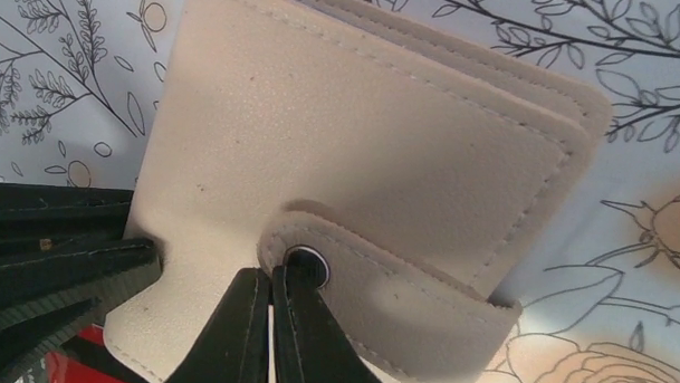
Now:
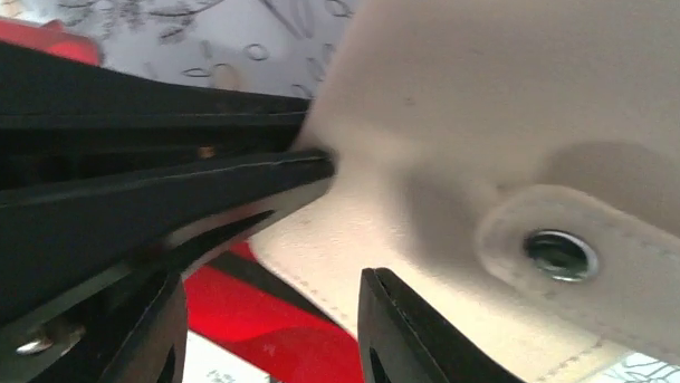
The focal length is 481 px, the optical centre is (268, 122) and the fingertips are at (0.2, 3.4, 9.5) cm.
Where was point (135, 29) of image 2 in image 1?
[1, 131]
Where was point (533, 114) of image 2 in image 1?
[277, 184]
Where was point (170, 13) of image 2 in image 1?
[29, 116]
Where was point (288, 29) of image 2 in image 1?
[126, 128]
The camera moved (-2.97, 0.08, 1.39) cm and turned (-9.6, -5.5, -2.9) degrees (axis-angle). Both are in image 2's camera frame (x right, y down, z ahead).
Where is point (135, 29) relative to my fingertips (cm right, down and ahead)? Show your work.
In image 1: (1, 131)
Lens distortion: small
With the camera's turn undone = (1, 131) rotated by (9.6, 5.5, 2.9) degrees = (57, 39)
Shift in x = 57 - 135 = -78 px
Pixels from centre = 57 - 268 = -211 px
Depth = (focal length · move right - pixels from centre · move ahead) / shift = (481 · (-2.97) - (-211) · 1.39) / (-78) = (-1428.57 - (-293.29)) / (-78) = -1135.28 / (-78) = 14.6 cm
Right of the camera = (x - centre x) · depth / focal length = (135 - 268) · 14.6 / 481 = -4.0 cm
Down from the camera = (y - centre y) · depth / focal length = (29 - 122) · 14.6 / 481 = -2.8 cm
From the fingertips = (right, down, depth) - fingertips = (-4.0, -2.8, 14.6) - (0.2, 3.4, 9.5) = (-4.2, -6.2, 5.1) cm
Is that point where the fingertips would close? no
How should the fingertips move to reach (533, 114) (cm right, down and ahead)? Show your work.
In image 1: (277, 184)
Lens distortion: small
With the camera's turn undone = (277, 184) rotated by (9.6, 5.5, 2.9) degrees = (322, 105)
Shift in x = 322 - 533 = -211 px
Pixels from centre = 322 - 268 = 54 px
Depth = (focal length · move right - pixels from centre · move ahead) / shift = (481 · (-2.97) - 54 · 1.39) / (-211) = (-1428.57 - 75.06) / (-211) = -1503.63 / (-211) = 7.1 cm
Right of the camera = (x - centre x) · depth / focal length = (533 - 268) · 7.1 / 481 = 3.9 cm
Down from the camera = (y - centre y) · depth / focal length = (114 - 122) · 7.1 / 481 = -0.1 cm
From the fingertips = (right, down, depth) - fingertips = (3.9, -0.1, 7.1) - (0.2, 3.4, 9.5) = (3.7, -3.5, -2.4) cm
Is that point where the fingertips would close? no
